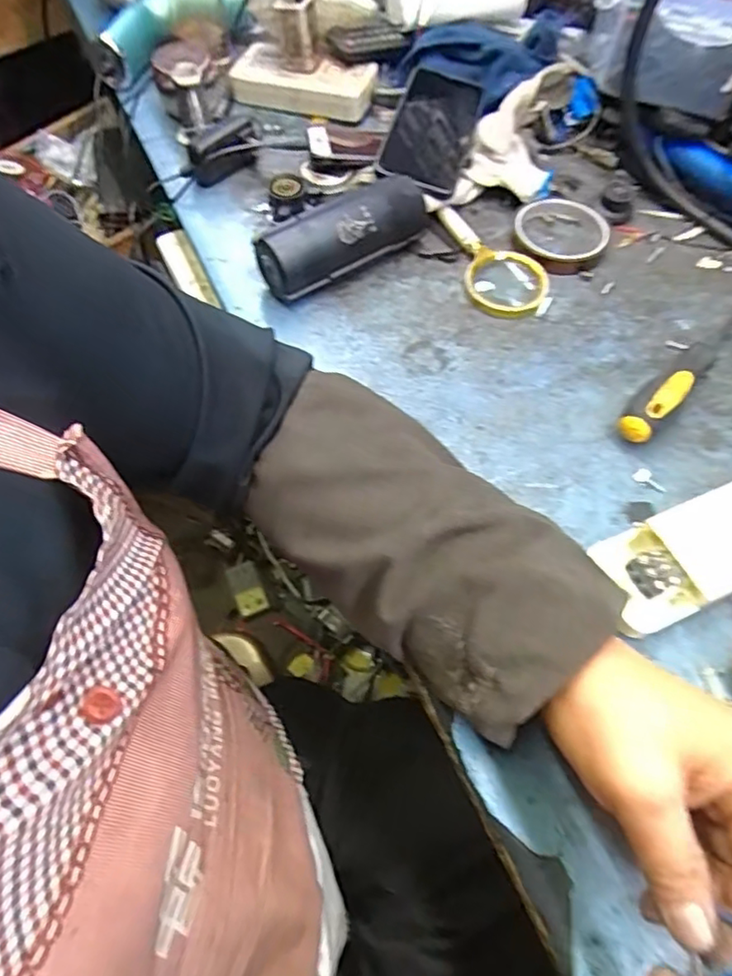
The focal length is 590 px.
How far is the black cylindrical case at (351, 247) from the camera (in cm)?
51.4
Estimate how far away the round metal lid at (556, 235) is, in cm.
55.6
